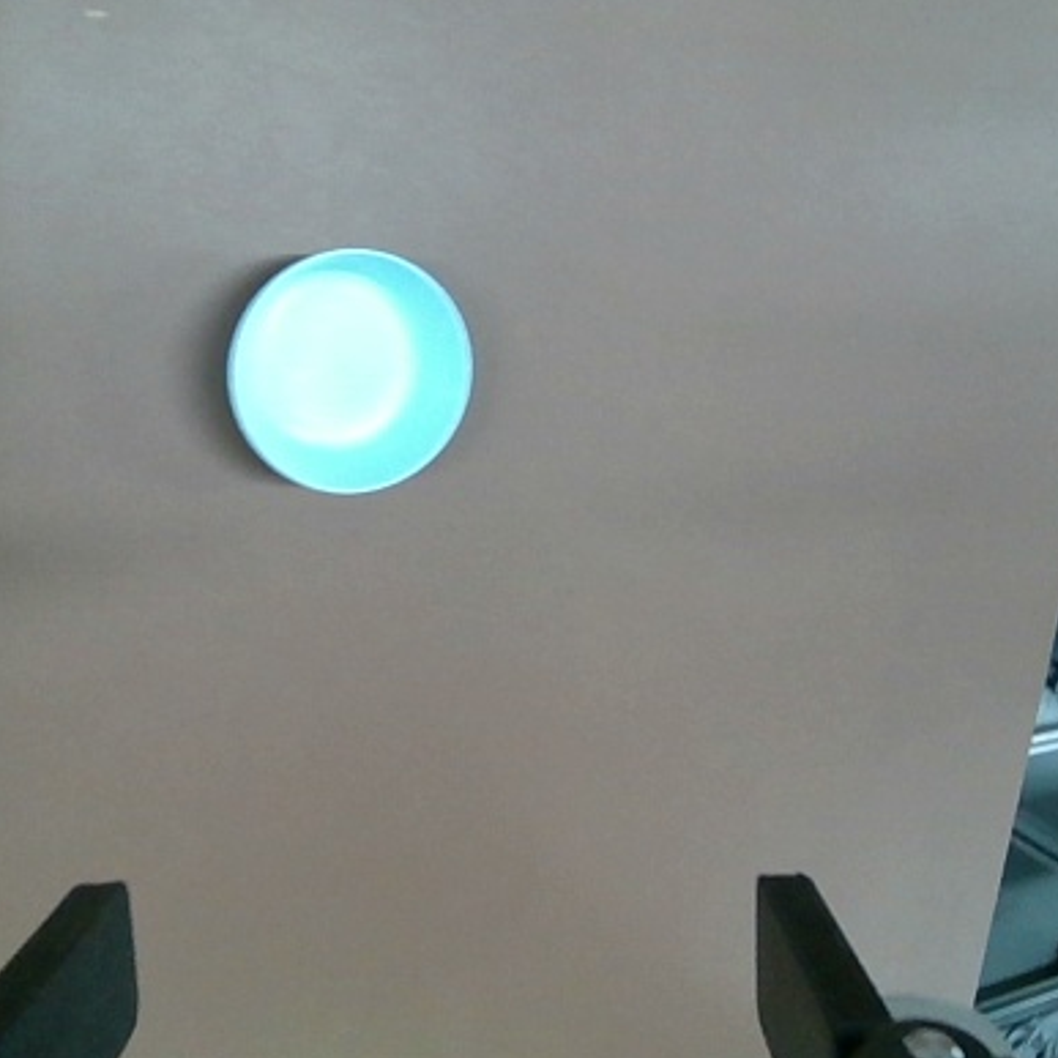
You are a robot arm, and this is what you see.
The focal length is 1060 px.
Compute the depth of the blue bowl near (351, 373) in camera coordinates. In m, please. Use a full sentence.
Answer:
The blue bowl near (351, 373) has a depth from the camera of 0.55 metres.
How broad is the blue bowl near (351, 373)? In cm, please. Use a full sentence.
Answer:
A gripper closing on the blue bowl near (351, 373) needs an opening of about 12 centimetres.
